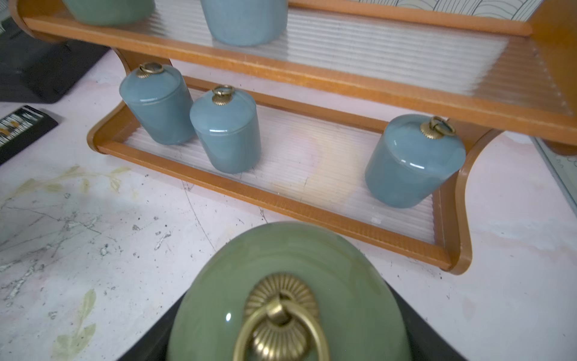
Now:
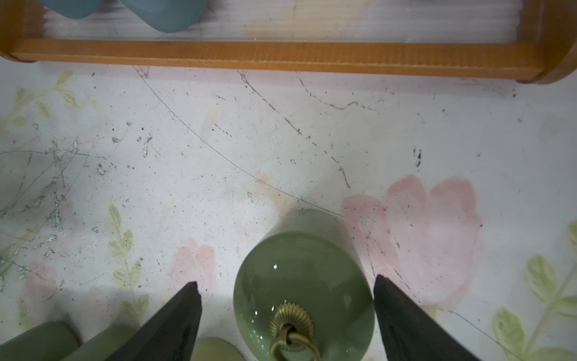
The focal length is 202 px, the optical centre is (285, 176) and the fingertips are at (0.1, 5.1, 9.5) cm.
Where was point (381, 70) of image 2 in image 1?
[357, 237]
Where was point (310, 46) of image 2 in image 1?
[314, 209]
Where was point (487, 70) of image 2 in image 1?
[420, 256]
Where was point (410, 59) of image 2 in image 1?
[375, 236]
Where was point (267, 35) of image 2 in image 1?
[285, 193]
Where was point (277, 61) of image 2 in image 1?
[291, 211]
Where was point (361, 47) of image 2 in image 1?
[345, 219]
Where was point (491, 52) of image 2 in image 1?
[420, 246]
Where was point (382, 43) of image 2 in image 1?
[357, 221]
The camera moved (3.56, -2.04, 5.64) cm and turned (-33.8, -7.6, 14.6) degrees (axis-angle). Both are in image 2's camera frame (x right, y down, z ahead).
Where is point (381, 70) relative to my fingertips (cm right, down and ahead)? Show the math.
Match in image 1: (357, 237)
Lens distortion: small, but non-square pixels can throw off triangulation
Depth by eye ≈ 14.7 cm
Right of the camera ≈ 7.0 cm
Down from the camera ≈ -7.2 cm
From the fingertips = (right, down, depth) - fingertips = (7.0, -7.2, 14.7) - (0.1, 5.1, 9.5) = (6.9, -12.3, 5.2) cm
Would the fingertips close on that exact spot? no
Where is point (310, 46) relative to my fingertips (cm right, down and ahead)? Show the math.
Match in image 1: (314, 209)
Lens distortion: small
Without the rotation = (314, 209) rotated by (33.8, 7.6, -14.6) degrees = (338, 70)
Disparity in x = 338 - 310 = 28 px
Pixels from centre = 338 - 285 = 53 px
Depth = (focal length * move right - pixels from centre * move ahead) / disparity = (202 * 3.56 - 53 * 5.64) / 28 = (719.12 - 298.92) / 28 = 420.2 / 28 = 15.0 cm
Right of the camera ≈ 1.9 cm
Down from the camera ≈ -9.0 cm
From the fingertips = (right, down, depth) - fingertips = (1.9, -9.0, 15.0) - (0.1, 5.1, 9.5) = (1.8, -14.1, 5.5) cm
Would the fingertips close on that exact spot? no
